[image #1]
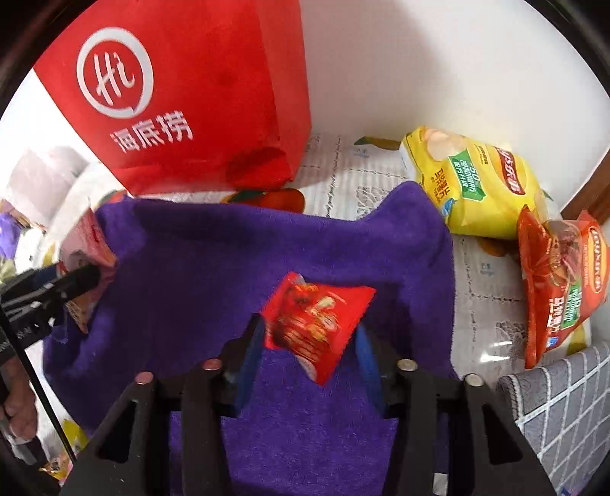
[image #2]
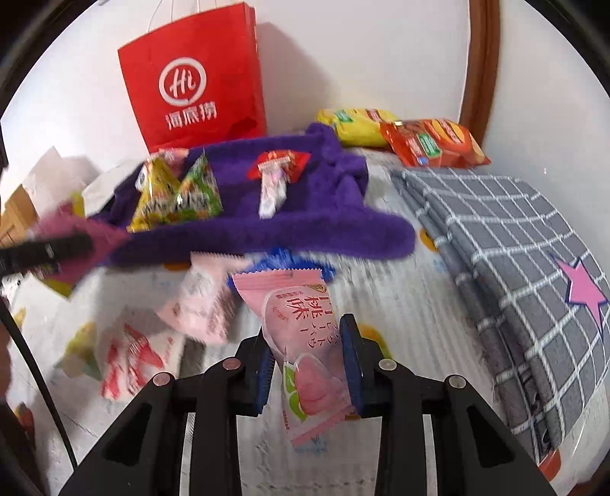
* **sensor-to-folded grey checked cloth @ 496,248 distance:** 15.4 centimeters
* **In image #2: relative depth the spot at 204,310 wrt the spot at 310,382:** 5.7 centimeters
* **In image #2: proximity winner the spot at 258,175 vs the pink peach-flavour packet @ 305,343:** the pink peach-flavour packet @ 305,343
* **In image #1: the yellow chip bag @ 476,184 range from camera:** 14.0 centimeters
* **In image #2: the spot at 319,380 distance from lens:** 9.0 centimeters
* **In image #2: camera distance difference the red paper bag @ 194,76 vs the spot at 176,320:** 10.2 centimeters
